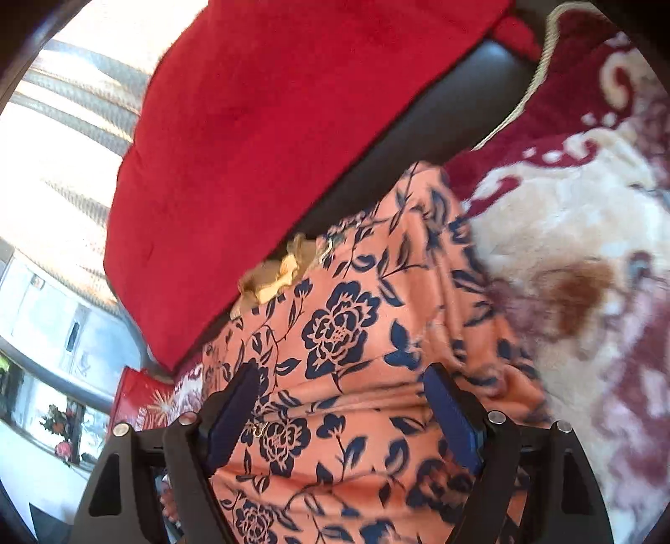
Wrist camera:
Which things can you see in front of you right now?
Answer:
I can see a floral-patterned cloth, a large cushion, a plush patterned blanket, a curtain and my two gripper fingers.
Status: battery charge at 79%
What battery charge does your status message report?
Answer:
My battery charge is at 79%.
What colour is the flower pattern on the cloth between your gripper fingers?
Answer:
Dark navy blue
Is it more than 0.8 m from the camera to the surface at (227, 219)? Reply YES or NO.
Answer:
NO
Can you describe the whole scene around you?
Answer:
My gripper is open over a rumpled orange cloth with dark flowers, which lies in front of a big red cushion. A thick cream and maroon blanket is on the right. On the left, light comes through a striped curtain, and there is a white surface and some flowers in the background.
